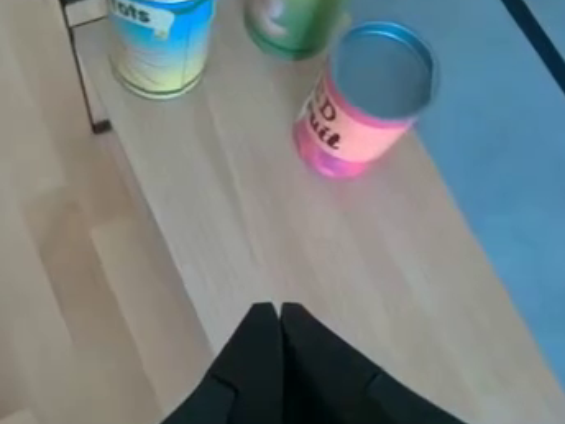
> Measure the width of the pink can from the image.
about 57 mm
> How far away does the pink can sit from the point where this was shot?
about 294 mm
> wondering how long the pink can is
about 99 mm
